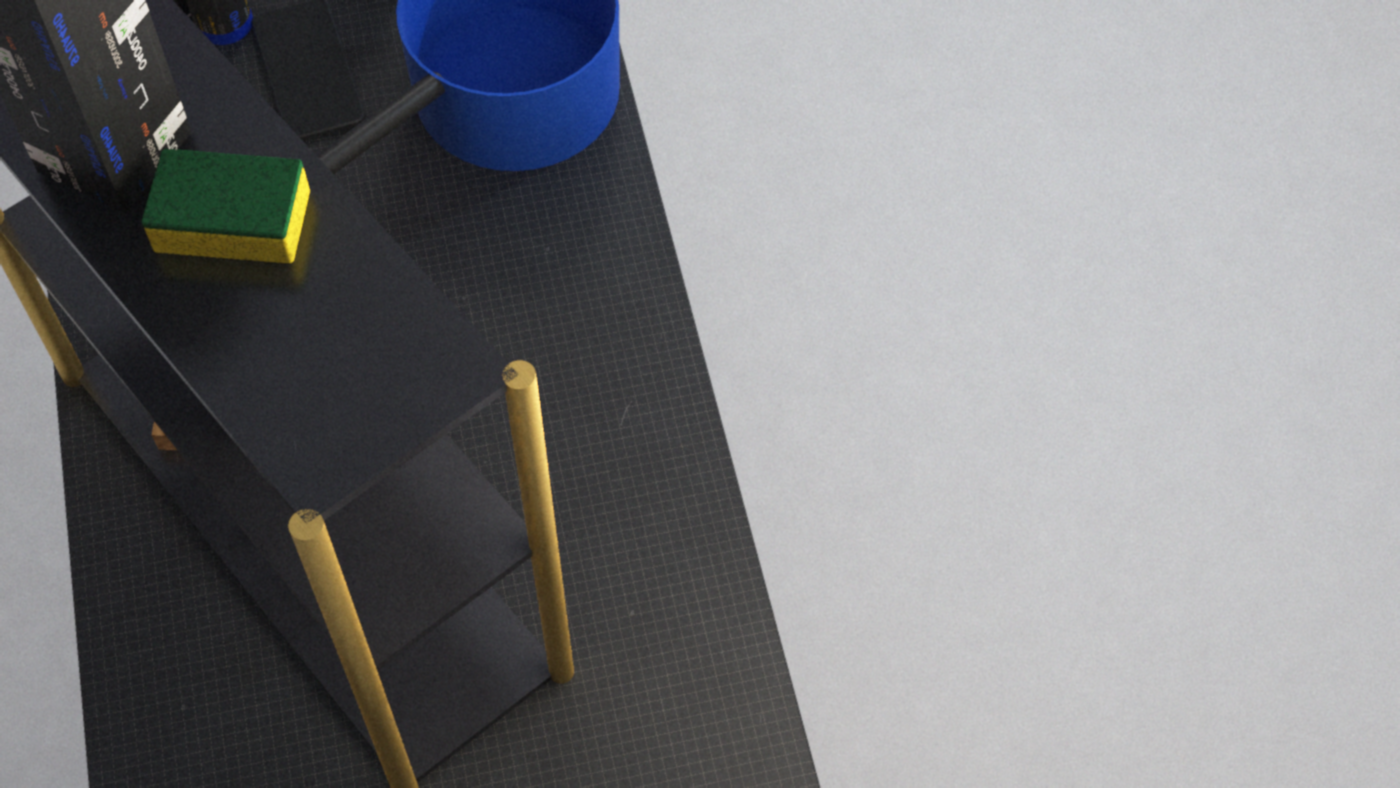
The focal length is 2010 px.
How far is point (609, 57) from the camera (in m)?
1.805
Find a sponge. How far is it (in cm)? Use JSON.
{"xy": [226, 205], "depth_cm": 121.9}
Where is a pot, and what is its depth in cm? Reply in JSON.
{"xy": [501, 64], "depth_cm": 191.3}
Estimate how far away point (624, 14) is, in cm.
301.1
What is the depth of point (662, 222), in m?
1.829
